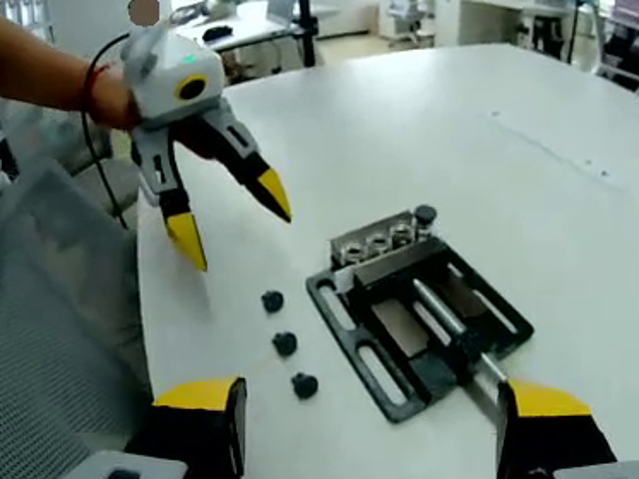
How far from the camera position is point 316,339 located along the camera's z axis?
28.4 cm

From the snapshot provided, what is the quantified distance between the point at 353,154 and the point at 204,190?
209mm

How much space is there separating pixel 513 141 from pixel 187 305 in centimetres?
48.9

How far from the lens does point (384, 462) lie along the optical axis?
8.01 inches

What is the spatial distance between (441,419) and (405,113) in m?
0.498

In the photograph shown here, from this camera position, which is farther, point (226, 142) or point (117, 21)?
point (117, 21)

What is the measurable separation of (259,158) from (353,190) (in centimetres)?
13.9

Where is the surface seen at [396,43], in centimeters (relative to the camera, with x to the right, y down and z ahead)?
(85.0, -225.0, 368.7)

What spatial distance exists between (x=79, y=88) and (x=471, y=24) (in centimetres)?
342.6

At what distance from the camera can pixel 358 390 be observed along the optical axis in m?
0.246

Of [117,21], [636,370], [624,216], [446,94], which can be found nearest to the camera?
[636,370]

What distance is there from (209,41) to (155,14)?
3.133m

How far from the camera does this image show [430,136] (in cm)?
51.0

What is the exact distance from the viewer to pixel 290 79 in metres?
0.785

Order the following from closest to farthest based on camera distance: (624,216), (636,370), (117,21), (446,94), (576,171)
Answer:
(636,370)
(624,216)
(576,171)
(446,94)
(117,21)

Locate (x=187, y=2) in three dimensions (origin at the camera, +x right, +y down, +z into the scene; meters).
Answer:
(-1.570, -2.596, 3.272)

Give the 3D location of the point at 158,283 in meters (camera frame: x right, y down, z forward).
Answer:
(-0.166, 0.047, 0.349)

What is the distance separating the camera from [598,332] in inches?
9.22

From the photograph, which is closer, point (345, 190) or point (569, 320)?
point (569, 320)

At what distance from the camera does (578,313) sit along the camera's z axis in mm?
253

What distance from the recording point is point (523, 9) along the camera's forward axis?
87.83 inches

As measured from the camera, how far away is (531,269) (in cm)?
30.0

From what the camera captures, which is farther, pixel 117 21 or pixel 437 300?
pixel 117 21
